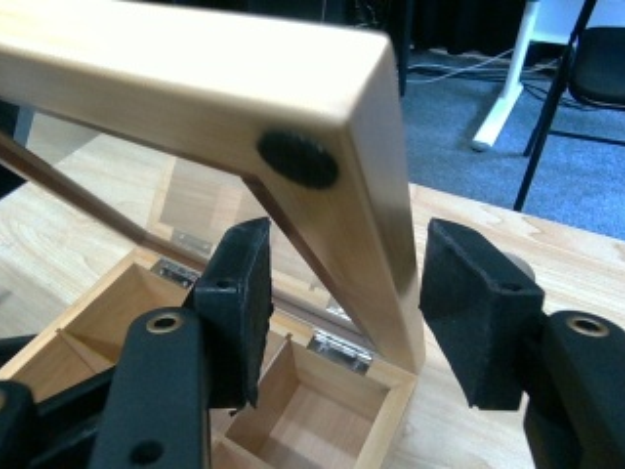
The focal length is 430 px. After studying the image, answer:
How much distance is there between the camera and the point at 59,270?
1.371ft

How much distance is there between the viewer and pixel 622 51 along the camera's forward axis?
0.986 meters

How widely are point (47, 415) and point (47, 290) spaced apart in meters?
0.405

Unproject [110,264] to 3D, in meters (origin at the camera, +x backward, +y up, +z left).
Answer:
(-0.420, -0.030, 0.202)

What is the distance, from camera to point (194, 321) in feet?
0.222

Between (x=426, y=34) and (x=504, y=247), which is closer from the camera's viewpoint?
(x=504, y=247)

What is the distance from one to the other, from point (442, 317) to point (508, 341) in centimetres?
2.0

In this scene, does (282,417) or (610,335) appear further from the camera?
(282,417)

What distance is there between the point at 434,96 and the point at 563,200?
704mm

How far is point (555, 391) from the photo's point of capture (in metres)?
0.066

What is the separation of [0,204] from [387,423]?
0.512 meters

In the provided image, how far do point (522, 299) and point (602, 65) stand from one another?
1140mm

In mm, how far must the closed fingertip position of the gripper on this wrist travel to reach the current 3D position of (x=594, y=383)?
65

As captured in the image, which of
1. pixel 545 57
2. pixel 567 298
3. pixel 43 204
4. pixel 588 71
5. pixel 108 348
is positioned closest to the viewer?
pixel 108 348

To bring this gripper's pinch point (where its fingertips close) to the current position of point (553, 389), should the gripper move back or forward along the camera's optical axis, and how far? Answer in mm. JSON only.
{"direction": "back", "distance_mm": 46}

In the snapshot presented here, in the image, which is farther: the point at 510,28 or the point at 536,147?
the point at 510,28

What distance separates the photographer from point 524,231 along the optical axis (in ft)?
1.341

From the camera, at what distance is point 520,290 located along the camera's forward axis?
0.073 metres

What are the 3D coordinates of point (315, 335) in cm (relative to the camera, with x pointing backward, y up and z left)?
(-26.3, -6.2, -0.2)

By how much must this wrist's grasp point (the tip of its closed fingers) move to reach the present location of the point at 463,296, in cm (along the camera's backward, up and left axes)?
(2.9, -0.6, -2.2)

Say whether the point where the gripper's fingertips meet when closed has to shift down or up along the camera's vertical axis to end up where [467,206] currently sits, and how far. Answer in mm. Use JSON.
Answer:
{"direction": "up", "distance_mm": 36}

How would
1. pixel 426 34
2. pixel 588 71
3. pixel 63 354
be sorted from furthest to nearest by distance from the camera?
pixel 426 34 > pixel 588 71 > pixel 63 354

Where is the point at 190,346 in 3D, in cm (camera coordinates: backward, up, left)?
(-6.1, -1.6, 1.8)

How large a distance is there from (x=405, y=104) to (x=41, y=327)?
5.232ft

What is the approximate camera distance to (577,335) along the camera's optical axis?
2.56 inches

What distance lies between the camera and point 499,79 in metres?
1.785

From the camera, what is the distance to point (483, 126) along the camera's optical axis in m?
1.492
